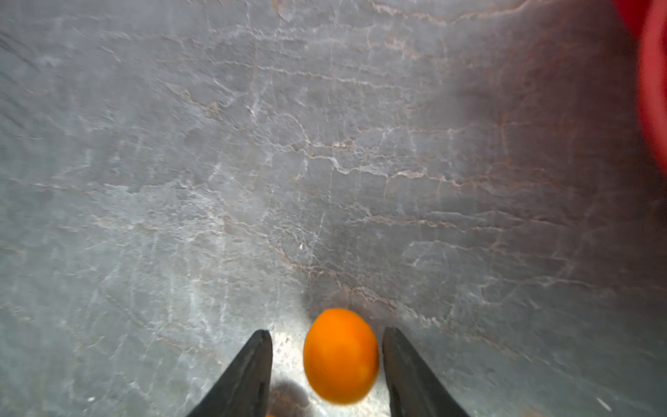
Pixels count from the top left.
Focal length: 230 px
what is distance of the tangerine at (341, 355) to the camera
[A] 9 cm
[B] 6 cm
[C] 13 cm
A

